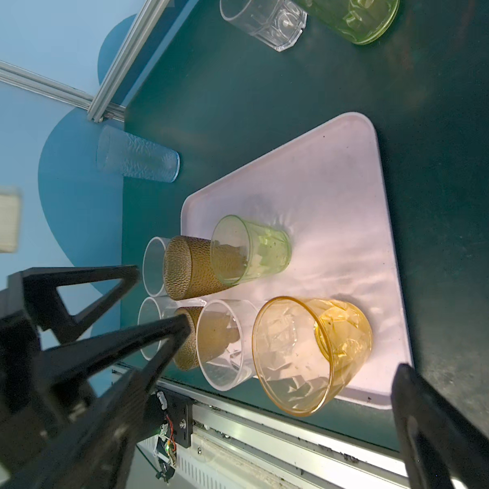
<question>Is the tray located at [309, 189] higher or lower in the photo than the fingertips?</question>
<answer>higher</answer>
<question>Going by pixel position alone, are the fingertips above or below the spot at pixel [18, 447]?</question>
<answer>above</answer>
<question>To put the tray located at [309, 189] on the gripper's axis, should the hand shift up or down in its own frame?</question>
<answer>down</answer>
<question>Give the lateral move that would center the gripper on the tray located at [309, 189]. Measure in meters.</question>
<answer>right 0.062 meters</answer>
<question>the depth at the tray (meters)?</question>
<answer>0.331 meters</answer>
